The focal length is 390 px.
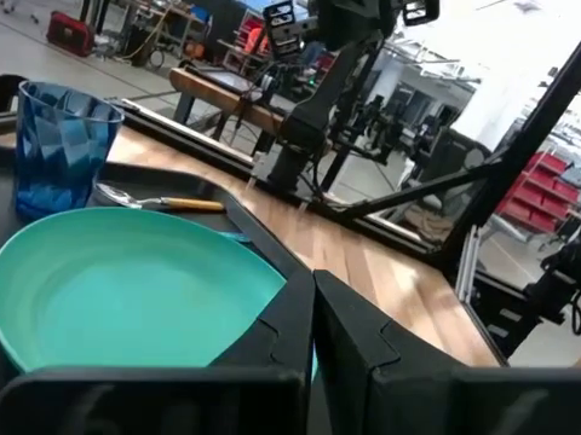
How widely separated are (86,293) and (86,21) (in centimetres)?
577.6

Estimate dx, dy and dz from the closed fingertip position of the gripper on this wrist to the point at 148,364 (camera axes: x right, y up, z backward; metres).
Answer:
(-0.104, -0.081, -0.154)

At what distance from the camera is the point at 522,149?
0.726m

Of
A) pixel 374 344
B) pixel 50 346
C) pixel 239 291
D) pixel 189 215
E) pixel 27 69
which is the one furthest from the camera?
pixel 27 69

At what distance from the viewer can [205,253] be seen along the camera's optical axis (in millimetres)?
403

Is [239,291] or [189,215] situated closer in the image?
[239,291]

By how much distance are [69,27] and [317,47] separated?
5.439 metres

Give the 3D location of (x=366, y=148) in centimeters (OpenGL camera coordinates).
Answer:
(40.3, 37.3, -211.4)

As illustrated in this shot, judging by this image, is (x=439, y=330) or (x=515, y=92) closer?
(x=439, y=330)

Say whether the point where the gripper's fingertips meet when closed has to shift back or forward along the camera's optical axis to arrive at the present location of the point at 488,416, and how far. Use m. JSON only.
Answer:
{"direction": "back", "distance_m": 0.073}

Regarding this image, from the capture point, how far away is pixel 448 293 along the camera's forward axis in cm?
72.8

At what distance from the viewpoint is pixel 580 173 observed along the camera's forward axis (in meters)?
4.126

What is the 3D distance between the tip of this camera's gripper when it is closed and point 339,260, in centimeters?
53.8

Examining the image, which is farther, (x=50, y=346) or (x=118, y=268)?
(x=118, y=268)

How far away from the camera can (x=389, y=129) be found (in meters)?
1.997

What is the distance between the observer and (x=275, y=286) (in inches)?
15.20

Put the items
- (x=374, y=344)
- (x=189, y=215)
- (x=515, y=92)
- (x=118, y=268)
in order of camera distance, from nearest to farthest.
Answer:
(x=374, y=344)
(x=118, y=268)
(x=189, y=215)
(x=515, y=92)

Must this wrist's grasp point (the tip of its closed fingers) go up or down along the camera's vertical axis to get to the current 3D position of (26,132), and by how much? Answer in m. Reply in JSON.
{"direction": "up", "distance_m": 0.092}

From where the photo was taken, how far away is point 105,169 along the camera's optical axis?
1.645 ft

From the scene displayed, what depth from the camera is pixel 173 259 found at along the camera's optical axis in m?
0.381

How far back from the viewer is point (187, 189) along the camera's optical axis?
23.24 inches

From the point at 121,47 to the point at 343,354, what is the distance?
237.48 inches

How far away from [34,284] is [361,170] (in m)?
3.722

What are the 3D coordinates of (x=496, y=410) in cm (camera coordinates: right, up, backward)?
(1.9, -1.8, -3.7)

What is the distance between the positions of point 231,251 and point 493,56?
5.206 meters

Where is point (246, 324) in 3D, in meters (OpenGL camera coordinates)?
(-0.039, -0.095, -0.345)

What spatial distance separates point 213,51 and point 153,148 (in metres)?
5.190
